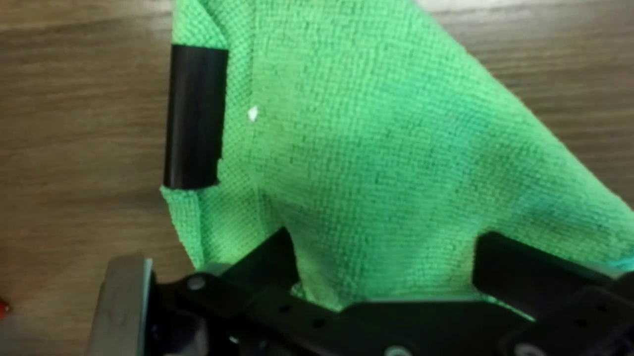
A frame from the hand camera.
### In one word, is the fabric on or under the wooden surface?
On

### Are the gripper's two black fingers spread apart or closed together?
Spread apart (open)

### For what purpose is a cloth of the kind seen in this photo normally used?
Wiping or drying things

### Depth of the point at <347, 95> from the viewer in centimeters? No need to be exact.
12

